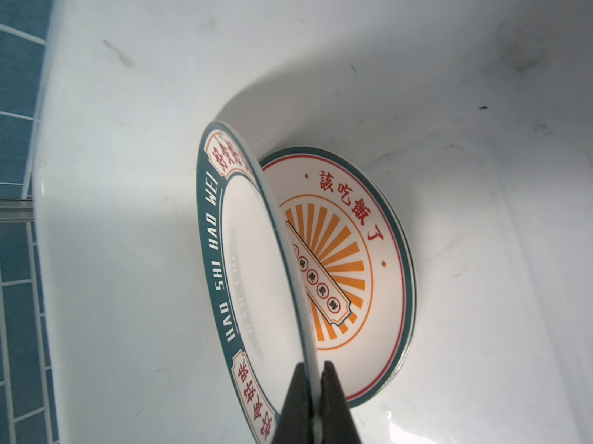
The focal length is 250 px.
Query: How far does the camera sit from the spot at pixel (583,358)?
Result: 10.0 cm
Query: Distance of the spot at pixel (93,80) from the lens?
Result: 11.5 cm
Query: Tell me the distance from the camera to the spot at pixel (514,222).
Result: 11.5 cm
